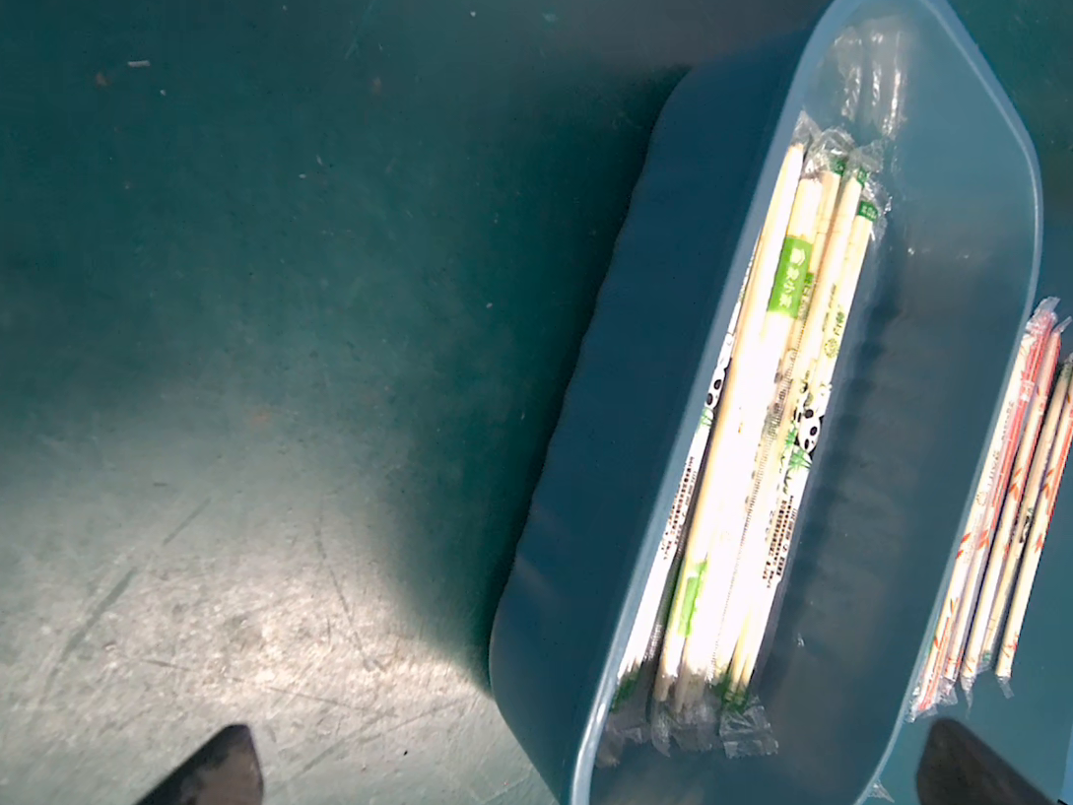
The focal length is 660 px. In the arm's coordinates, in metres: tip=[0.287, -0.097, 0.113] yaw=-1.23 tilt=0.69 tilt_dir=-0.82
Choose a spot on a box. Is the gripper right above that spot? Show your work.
Box: pixel (609, 433)
Where the gripper would land: (365, 467)
Offset right in the picture ≈ 0.053 m
Offset up in the picture ≈ 0.007 m
Picture right, in the arm's axes = (cos(yaw), sin(yaw)) = (cos(-1.23), sin(-1.23)) = (0.334, -0.942)
Picture up, in the arm's axes = (-sin(yaw), cos(yaw)) = (0.942, 0.334)
Move = offset right × picture right + offset up × picture up = 0.053 × (0.334, -0.942) + 0.007 × (0.942, 0.334) = (0.024, -0.048) m
Goal = tip + move = (0.287, -0.097) + (0.024, -0.048) = (0.311, -0.145) m
Length of the move = √(0.024² + (-0.048)²) = 0.054 m
Lined up (within 0.02 m)? 0.054 ≥ 0.02, so no
